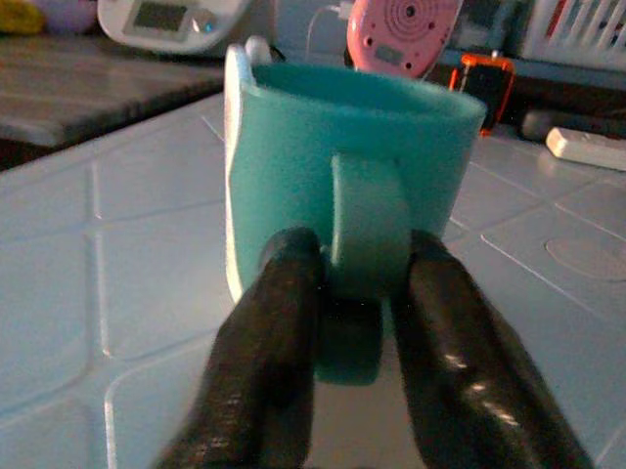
Operator: Does the point at (x=42, y=277) or the point at (x=514, y=139) sit farther from the camera?
[A] the point at (x=42, y=277)
[B] the point at (x=514, y=139)
Robot: [B] the point at (x=514, y=139)
Operator: Does the point at (x=305, y=119) or the point at (x=109, y=195) sit farther from the camera?
[A] the point at (x=305, y=119)
[B] the point at (x=109, y=195)
Robot: [B] the point at (x=109, y=195)
Operator: What distance is the point at (x=55, y=399) from the camera at?
[A] 8.2 inches
[B] 4.7 inches
Robot: [B] 4.7 inches
